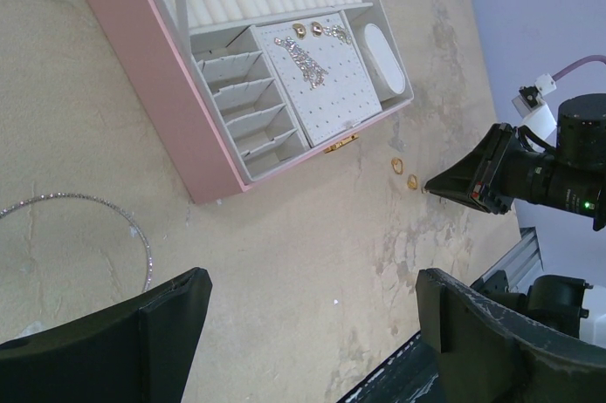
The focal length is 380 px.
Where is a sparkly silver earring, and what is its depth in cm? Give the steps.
Location: (309, 67)
Edges: (286, 39), (321, 83)
Apparent size = √((321 − 286)² + (83 − 39)²) = 56 px
True size ≈ 4.3 cm
Depth = focal length × true size ÷ apparent size = 380 × 4.3 ÷ 56 = 29.2 cm
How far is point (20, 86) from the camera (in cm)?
23.3
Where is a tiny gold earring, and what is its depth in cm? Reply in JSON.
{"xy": [299, 28], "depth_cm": 30.0}
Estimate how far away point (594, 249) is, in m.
0.739
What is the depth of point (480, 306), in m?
0.102
